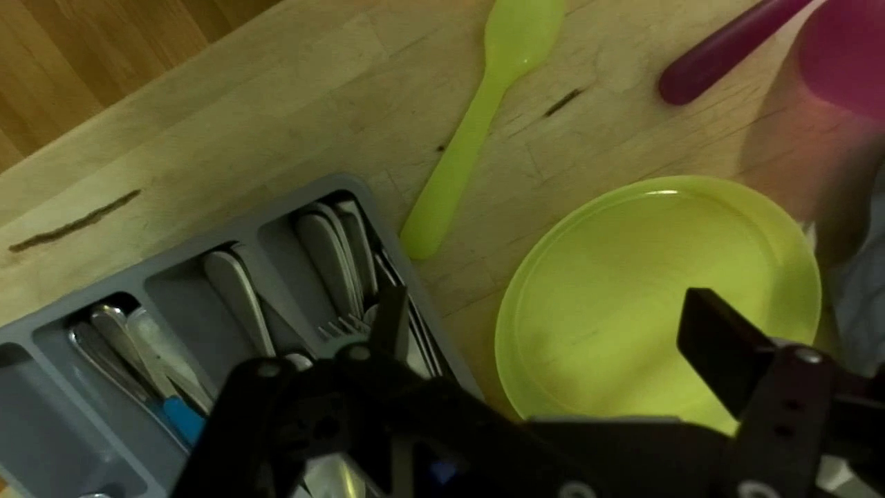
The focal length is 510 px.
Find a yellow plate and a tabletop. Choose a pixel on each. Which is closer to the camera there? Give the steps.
Yellow plate: at (643, 277), depth ≈ 29.8 cm
Tabletop: at (310, 124), depth ≈ 25.9 cm
Depths: 25.9 < 29.8
Closer: tabletop
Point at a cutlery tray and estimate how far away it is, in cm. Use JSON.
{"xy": [189, 301], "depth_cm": 26.5}
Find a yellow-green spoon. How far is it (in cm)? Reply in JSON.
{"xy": [471, 149], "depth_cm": 26.6}
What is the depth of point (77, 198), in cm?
26.9
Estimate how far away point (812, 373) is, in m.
0.11
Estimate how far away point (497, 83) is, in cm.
25.3
